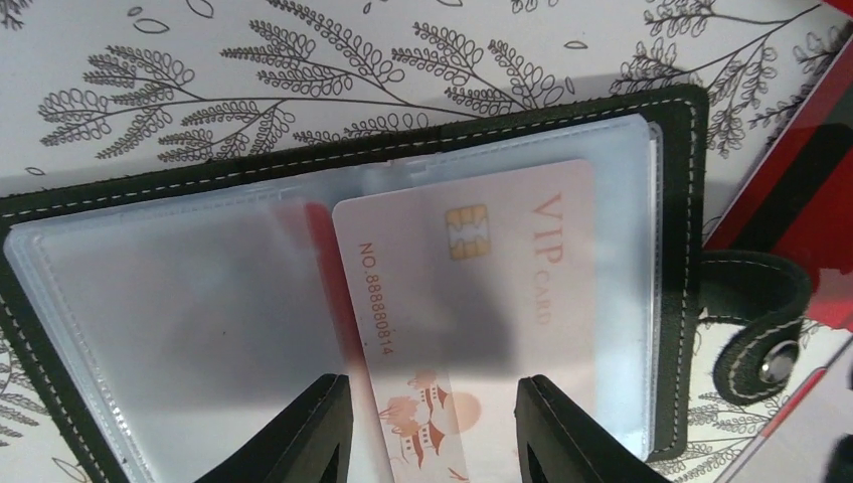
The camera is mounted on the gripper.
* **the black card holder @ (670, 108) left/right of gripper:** right
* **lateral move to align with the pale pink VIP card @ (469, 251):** right by 0.7 centimetres
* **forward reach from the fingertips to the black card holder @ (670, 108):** 2.5 centimetres
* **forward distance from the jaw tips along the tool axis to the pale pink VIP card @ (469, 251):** 1.2 centimetres
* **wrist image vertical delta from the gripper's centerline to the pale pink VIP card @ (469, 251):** up by 3.0 centimetres
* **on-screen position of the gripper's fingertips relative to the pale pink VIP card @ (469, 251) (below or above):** below
